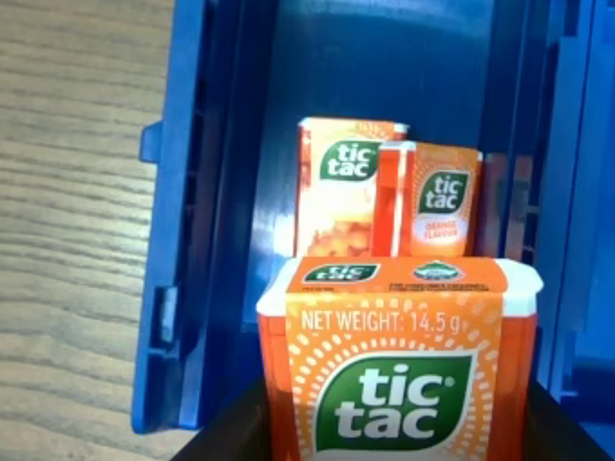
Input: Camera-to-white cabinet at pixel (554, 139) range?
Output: This photo doesn't show any white cabinet.
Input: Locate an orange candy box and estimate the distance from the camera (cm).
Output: (402, 391), 7.7 cm
